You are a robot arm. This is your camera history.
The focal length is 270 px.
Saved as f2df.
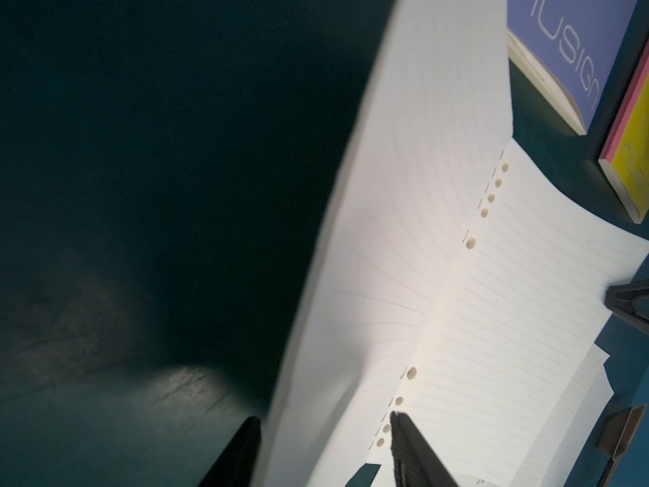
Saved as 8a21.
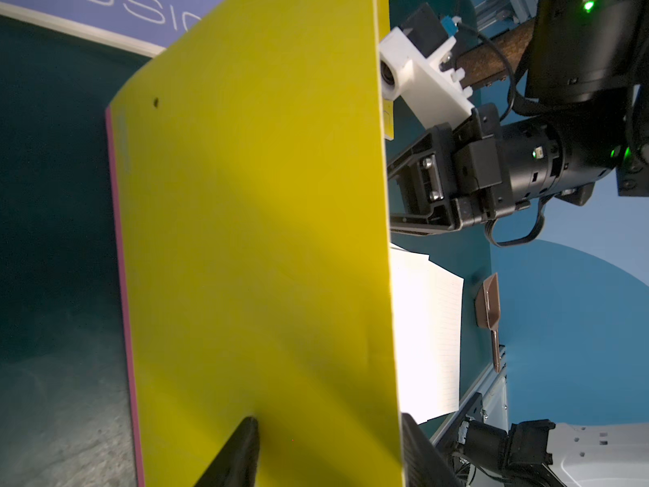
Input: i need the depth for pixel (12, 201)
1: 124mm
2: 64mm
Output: 1
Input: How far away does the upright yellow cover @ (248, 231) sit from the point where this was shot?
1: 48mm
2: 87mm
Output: 2
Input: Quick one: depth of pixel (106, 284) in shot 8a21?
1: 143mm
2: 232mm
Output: 1
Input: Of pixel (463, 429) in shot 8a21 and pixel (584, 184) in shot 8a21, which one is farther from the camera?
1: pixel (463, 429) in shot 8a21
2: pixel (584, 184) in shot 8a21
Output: 1
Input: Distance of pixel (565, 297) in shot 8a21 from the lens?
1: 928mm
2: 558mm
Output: 2
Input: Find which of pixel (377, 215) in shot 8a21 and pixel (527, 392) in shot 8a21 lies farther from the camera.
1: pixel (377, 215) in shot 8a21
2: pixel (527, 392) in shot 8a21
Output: 2
